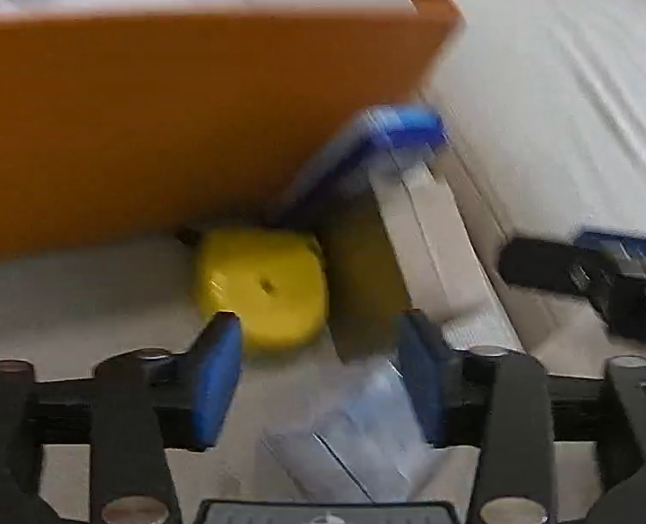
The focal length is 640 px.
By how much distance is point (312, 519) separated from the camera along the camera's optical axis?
6.5cm

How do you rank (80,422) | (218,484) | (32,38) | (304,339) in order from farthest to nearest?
1. (304,339)
2. (218,484)
3. (32,38)
4. (80,422)

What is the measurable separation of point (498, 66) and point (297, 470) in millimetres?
323

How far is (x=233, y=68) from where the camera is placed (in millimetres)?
185

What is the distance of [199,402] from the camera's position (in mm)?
97

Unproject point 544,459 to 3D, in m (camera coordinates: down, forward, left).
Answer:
(0.025, 0.073, -0.027)

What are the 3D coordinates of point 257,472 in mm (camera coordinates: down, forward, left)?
(79, 229, 24)

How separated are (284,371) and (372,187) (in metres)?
0.082

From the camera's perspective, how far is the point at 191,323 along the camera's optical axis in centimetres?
25.1

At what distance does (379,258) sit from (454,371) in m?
0.145

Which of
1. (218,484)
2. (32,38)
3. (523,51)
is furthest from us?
(523,51)

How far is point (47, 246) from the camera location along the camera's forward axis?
0.229 meters

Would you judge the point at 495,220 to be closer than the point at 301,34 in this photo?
No

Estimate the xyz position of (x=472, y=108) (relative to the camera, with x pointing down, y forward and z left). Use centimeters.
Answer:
(-9.6, 39.2, -9.5)

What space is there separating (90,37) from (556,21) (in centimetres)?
47.2

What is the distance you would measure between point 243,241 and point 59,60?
12.2cm

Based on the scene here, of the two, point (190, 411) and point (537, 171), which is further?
point (537, 171)

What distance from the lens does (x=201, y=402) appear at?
0.317 feet

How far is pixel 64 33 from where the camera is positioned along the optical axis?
14.3cm

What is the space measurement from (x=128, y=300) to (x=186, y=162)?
6.3cm

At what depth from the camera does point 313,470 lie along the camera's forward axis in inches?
8.62

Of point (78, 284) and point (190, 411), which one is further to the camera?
point (78, 284)

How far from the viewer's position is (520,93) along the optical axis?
0.419 meters
